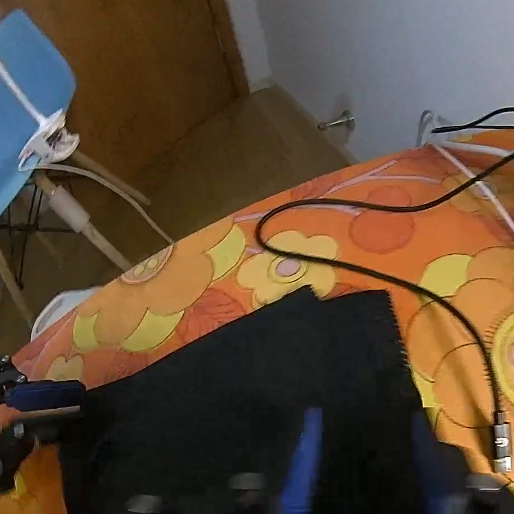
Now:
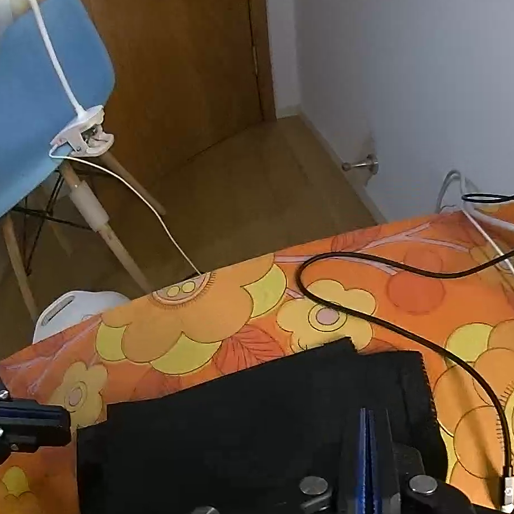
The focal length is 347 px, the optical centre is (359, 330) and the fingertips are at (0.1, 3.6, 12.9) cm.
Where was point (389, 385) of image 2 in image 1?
[354, 330]
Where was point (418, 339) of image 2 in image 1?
[386, 277]
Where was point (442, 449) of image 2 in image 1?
[417, 398]
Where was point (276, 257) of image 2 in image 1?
[236, 218]
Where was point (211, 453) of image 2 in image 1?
[175, 425]
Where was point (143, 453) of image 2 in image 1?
[114, 435]
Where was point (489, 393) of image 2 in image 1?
[471, 329]
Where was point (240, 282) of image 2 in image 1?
[201, 248]
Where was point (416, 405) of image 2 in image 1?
[384, 349]
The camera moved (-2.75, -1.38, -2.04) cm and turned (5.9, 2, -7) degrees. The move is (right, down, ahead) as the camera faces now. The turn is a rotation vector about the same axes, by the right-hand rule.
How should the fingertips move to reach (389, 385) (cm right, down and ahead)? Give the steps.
Match in image 1: (354, 330)
Lens distortion: small
With the camera's turn undone = (354, 330) rotated by (-5.9, -2, 7) degrees = (340, 364)
Shift in x = 340 - 389 = -49 px
Pixels from centre = 340 - 359 = -19 px
Depth = (focal length * move right - pixels from centre * move ahead) / shift = (347 * (-2.75) - (-19) * (-2.04)) / (-49) = (-954.25 - 38.76) / (-49) = -993.01 / (-49) = 20.3 cm
Right of the camera = (x - centre x) * depth / focal length = (389 - 359) * 20.3 / 347 = 1.8 cm
Down from the camera = (y - centre y) * depth / focal length = (385 - 330) * 20.3 / 347 = 3.2 cm
Offset = (right, down, depth) - fingertips = (1.8, 3.2, 20.3) - (0.1, 3.6, 12.9) = (1.7, -0.4, 7.4) cm
Between the fingers? no
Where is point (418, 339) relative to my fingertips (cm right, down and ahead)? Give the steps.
Match in image 1: (386, 277)
Lens distortion: small
With the camera's turn undone = (386, 277) rotated by (-5.9, -2, 7) degrees = (378, 316)
Shift in x = 378 - 418 = -40 px
Pixels from centre = 378 - 359 = 19 px
Depth = (focal length * move right - pixels from centre * move ahead) / shift = (347 * (-2.75) - 19 * (-2.04)) / (-40) = (-954.25 - (-38.76)) / (-40) = -915.49 / (-40) = 22.9 cm
Right of the camera = (x - centre x) * depth / focal length = (418 - 359) * 22.9 / 347 = 3.9 cm
Down from the camera = (y - centre y) * depth / focal length = (339 - 330) * 22.9 / 347 = 0.6 cm
Offset = (right, down, depth) - fingertips = (3.9, 0.6, 22.9) - (0.1, 3.6, 12.9) = (3.8, -3.0, 10.0) cm
Between the fingers? no
